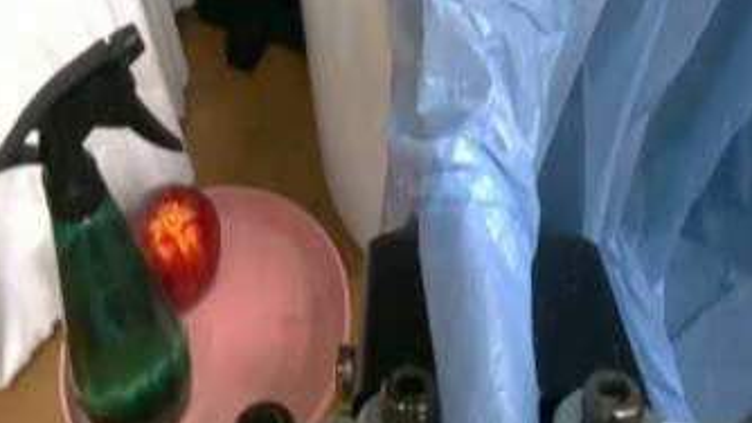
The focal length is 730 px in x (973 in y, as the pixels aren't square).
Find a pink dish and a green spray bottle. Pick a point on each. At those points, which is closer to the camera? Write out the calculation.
Pink dish: pixel (266, 329), depth ~ 56.7 cm
Green spray bottle: pixel (122, 325), depth ~ 46.4 cm
Compare the depths: 46.4 < 56.7
Closer: green spray bottle
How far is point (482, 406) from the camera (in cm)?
9.4
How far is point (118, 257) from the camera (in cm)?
44.7
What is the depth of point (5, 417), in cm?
53.1
